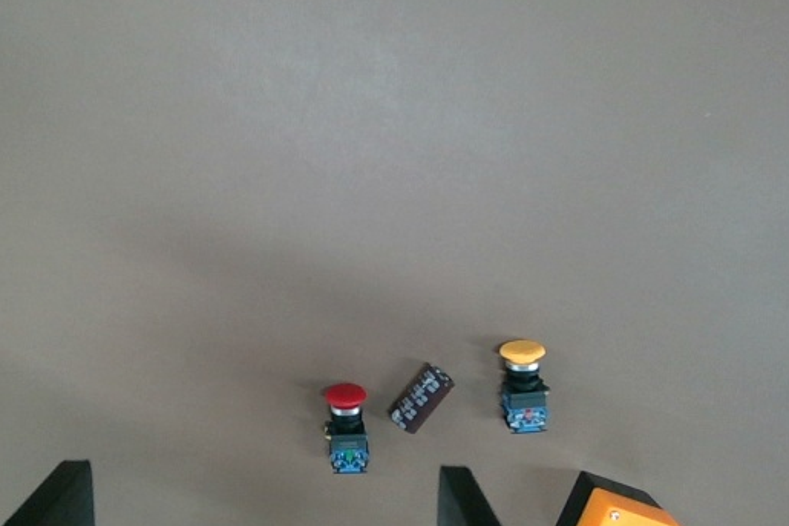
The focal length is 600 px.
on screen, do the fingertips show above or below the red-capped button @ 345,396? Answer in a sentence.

In the picture, the fingertips are below the red-capped button @ 345,396.

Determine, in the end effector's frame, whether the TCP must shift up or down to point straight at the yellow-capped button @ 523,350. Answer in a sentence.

Move the gripper down.

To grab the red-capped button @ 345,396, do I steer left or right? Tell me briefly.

Right, I think.

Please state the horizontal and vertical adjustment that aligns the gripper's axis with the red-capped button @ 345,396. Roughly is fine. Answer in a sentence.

The gripper should go 0.05 m to the right and 0.10 m down.

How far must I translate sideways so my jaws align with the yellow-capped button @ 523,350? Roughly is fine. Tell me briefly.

0.20 m to the right, approximately.

